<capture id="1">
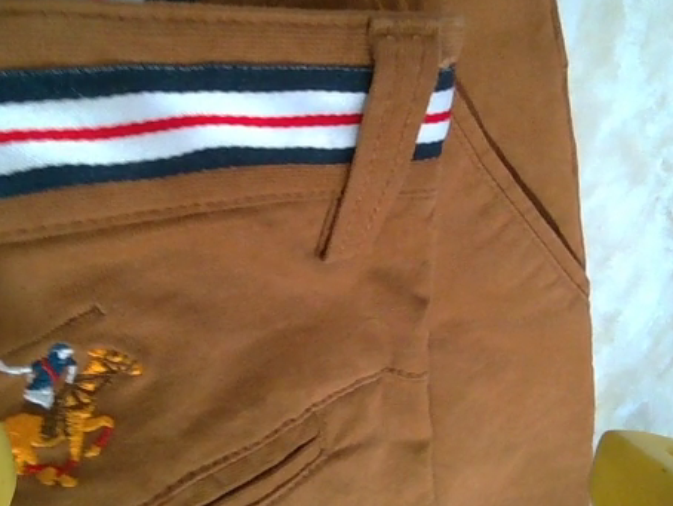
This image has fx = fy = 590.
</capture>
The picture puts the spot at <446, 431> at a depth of 238mm.
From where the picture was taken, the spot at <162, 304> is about 135mm away.
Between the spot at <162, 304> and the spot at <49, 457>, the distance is 42mm.
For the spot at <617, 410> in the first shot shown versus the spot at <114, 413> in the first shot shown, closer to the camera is the spot at <114, 413> in the first shot shown.
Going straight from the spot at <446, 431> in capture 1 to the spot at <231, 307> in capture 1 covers 129mm.
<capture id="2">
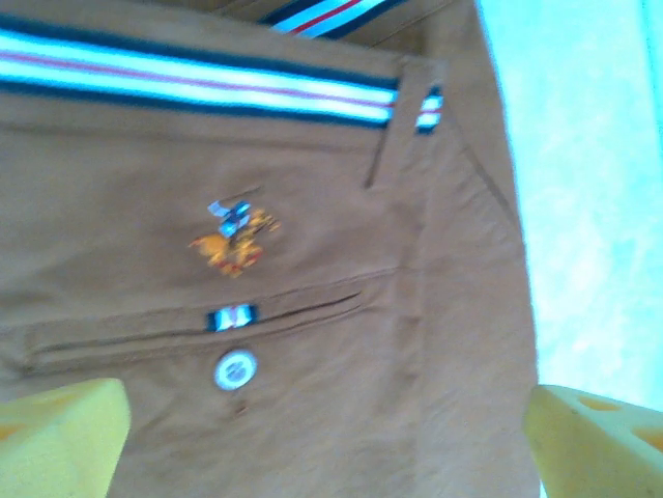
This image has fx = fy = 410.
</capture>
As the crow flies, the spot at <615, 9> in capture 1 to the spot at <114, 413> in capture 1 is 187mm.
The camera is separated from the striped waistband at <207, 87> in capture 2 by 132mm.
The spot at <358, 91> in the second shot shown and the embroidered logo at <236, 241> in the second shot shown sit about 73mm from each other.
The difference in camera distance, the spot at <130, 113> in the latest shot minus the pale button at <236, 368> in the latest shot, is -31mm.
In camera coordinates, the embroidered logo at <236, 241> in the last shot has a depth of 153mm.
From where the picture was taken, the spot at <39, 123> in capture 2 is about 117mm away.
